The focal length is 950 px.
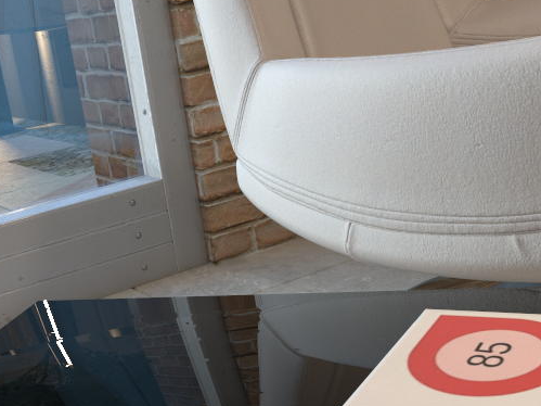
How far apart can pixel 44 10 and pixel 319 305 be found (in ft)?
4.41

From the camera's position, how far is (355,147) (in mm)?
1265

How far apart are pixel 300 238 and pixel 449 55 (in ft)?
4.10

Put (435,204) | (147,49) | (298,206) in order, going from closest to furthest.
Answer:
1. (435,204)
2. (298,206)
3. (147,49)

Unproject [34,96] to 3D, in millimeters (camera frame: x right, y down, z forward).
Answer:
(-508, -230, 2034)

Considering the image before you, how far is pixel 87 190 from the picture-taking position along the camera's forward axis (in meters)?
2.13

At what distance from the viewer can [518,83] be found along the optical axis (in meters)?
1.07

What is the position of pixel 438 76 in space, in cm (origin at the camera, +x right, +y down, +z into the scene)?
(19, -14, 114)

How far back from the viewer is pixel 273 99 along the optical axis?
144cm

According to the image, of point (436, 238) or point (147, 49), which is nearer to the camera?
point (436, 238)

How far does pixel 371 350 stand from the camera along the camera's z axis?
30.8 inches

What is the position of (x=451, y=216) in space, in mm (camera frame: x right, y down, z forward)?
(213, 19, 1162)

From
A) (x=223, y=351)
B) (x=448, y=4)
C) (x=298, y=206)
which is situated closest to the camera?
(x=223, y=351)

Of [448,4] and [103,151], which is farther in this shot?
[103,151]

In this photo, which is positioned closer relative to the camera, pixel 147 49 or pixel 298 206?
pixel 298 206

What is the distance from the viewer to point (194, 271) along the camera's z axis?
221 cm

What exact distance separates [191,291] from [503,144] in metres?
1.10

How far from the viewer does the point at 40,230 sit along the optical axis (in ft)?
6.60

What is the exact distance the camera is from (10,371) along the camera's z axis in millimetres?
832

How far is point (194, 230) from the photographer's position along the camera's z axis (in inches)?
87.7

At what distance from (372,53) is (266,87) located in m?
0.36

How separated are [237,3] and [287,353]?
0.86m

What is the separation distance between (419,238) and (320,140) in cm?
21
